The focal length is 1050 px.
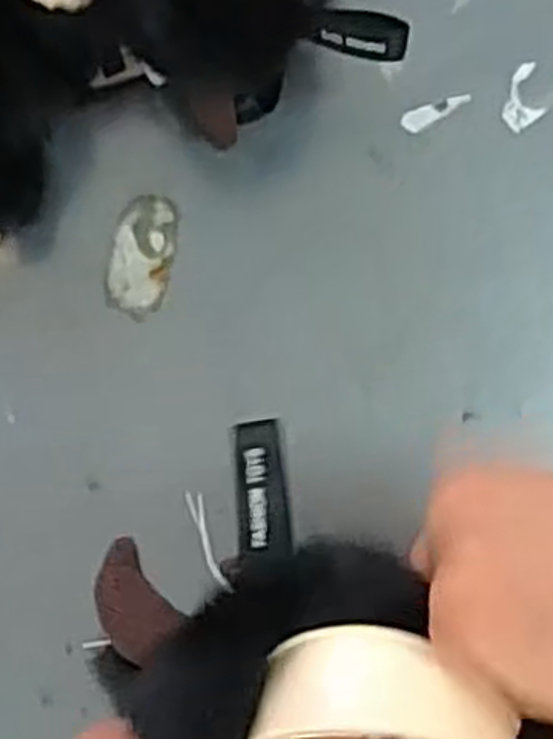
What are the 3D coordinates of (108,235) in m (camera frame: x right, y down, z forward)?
(-0.059, -0.046, 0.366)

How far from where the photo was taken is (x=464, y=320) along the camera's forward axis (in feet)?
1.146

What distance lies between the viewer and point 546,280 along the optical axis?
0.350 meters

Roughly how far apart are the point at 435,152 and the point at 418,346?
6.7cm

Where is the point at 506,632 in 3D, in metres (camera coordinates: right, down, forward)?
(0.039, 0.045, 0.177)

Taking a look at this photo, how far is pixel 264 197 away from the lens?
0.362 m

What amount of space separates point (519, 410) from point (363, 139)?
4.17 inches

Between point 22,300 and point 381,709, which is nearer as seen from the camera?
point 381,709

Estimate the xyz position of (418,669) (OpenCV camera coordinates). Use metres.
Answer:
(0.027, 0.057, 0.196)

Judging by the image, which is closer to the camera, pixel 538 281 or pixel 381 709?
pixel 381 709

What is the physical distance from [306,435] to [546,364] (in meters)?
0.080

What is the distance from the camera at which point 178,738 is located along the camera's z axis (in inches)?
8.26

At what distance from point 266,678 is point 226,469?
142mm

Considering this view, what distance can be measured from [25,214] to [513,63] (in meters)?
0.172

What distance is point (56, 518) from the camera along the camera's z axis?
349 mm

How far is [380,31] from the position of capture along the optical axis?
0.333 m

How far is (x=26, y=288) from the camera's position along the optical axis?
36.5 centimetres

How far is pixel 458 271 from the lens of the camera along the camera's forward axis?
0.353 m

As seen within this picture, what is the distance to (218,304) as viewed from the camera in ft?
1.168

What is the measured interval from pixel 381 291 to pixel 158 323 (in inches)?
2.98
